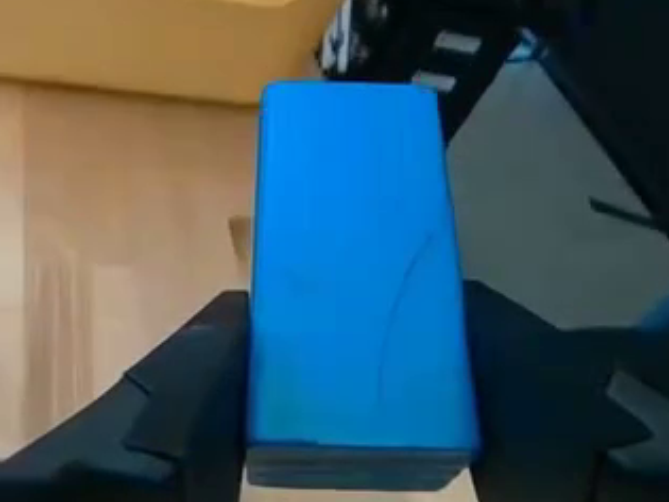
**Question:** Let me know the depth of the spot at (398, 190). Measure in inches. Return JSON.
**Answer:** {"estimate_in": 4.1}

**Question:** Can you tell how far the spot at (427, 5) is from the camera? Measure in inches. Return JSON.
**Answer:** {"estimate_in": 22.4}

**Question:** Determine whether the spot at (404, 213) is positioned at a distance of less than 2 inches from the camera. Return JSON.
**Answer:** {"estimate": false}

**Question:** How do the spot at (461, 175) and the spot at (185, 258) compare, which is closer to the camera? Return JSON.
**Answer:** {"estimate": "spot at (185, 258)"}

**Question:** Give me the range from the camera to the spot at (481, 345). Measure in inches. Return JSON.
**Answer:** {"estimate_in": 3.5}

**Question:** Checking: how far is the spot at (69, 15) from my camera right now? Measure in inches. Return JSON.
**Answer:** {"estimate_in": 11.8}

